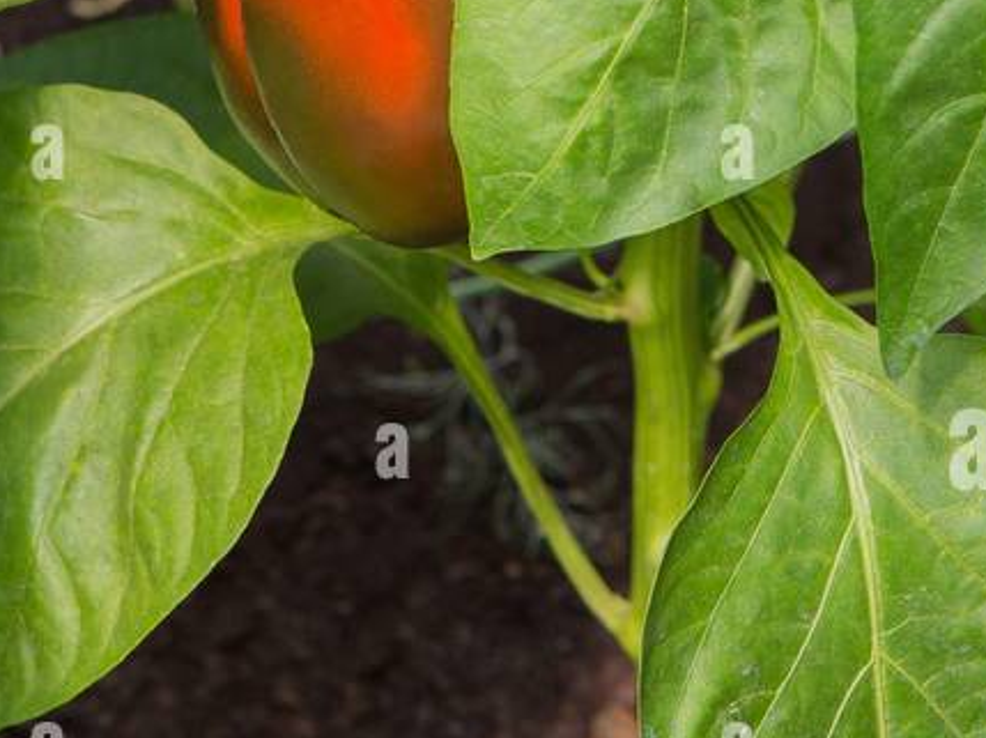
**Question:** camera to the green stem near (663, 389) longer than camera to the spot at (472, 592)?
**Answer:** no

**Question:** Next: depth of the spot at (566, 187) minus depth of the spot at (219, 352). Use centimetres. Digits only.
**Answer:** -11.2

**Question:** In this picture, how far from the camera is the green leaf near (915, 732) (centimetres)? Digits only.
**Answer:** 70.1

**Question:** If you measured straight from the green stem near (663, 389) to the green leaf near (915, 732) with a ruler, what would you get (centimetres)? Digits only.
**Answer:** 11.2

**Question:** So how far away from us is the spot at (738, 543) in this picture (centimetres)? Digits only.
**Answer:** 71.8

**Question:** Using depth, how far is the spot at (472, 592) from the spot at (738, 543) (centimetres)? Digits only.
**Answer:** 27.4

